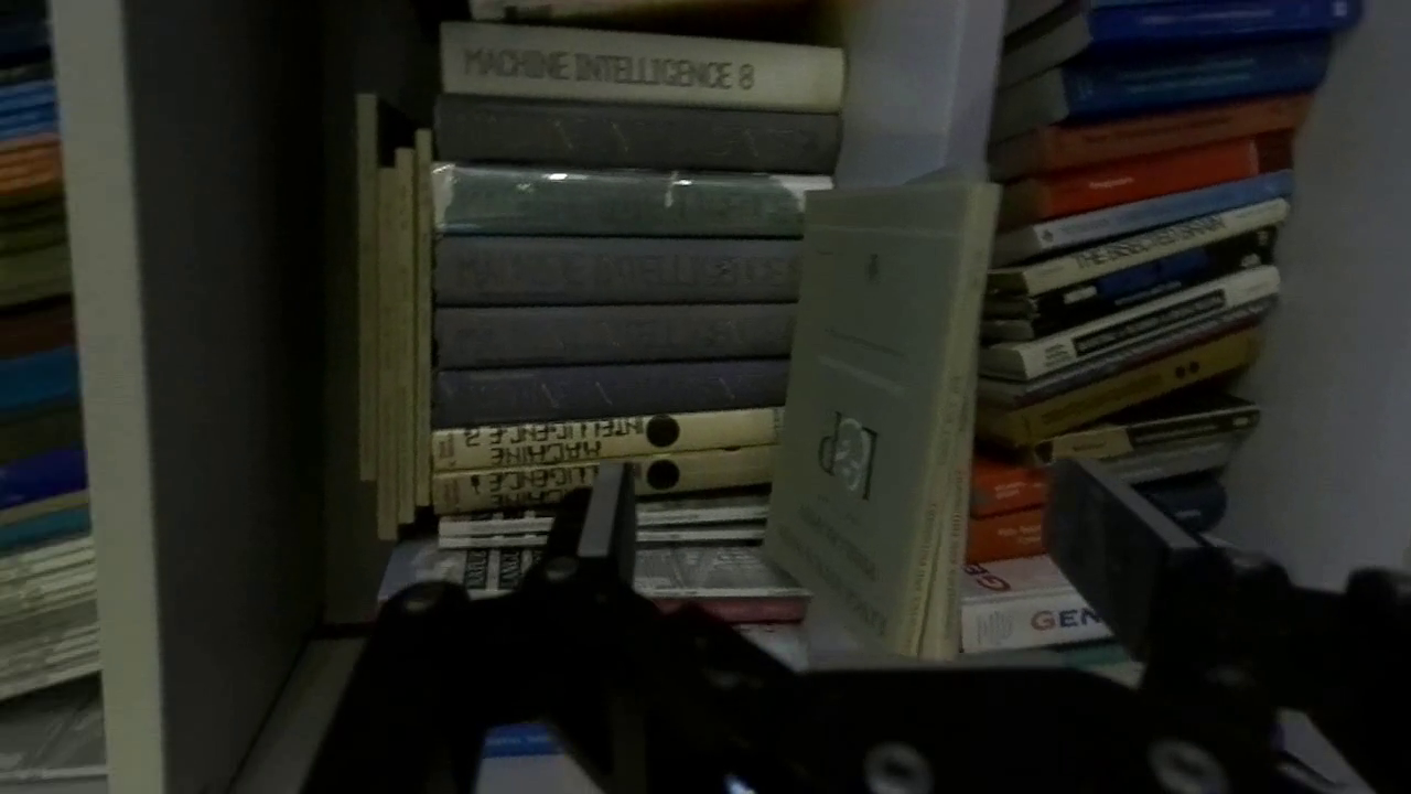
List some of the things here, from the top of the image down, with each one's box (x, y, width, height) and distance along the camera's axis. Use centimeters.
1. white book: [441, 22, 403, 90], 44.8 cm
2. blue book: [991, 36, 340, 106], 53.1 cm
3. dark gray hardcover book: [434, 94, 407, 80], 45.1 cm
4. dark gray hardcover book: [432, 163, 400, 75], 46.1 cm
5. blue book: [992, 170, 302, 97], 57.6 cm
6. green hardcover book: [765, 178, 235, 480], 40.0 cm
7. white book: [988, 198, 302, 98], 56.7 cm
8. dark gray hardcover book: [433, 236, 368, 69], 46.5 cm
9. white book: [980, 265, 300, 115], 57.0 cm
10. dark gray hardcover book: [434, 303, 361, 66], 47.7 cm
11. dark gray hardcover book: [433, 358, 356, 71], 48.5 cm
12. thin tan book: [432, 408, 351, 64], 50.2 cm
13. blue book: [0, 446, 87, 63], 41.1 cm
14. white book: [439, 493, 329, 53], 53.2 cm
15. blue book: [0, 507, 90, 47], 41.7 cm
16. white book: [439, 522, 325, 27], 53.7 cm
17. white book: [960, 556, 151, 97], 53.9 cm

